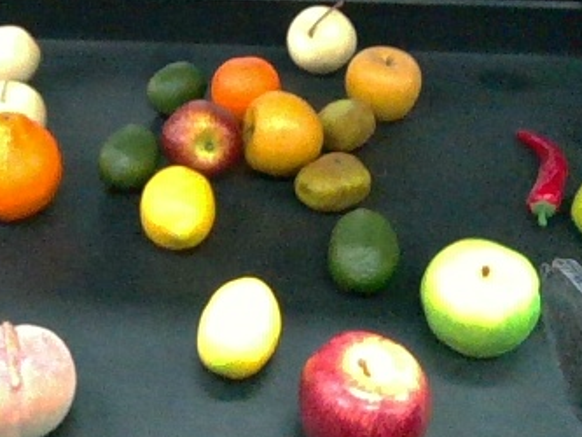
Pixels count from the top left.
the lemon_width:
0.060 meters.
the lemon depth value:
0.505 meters.
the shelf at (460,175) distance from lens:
0.734 meters.
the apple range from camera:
0.419 meters.
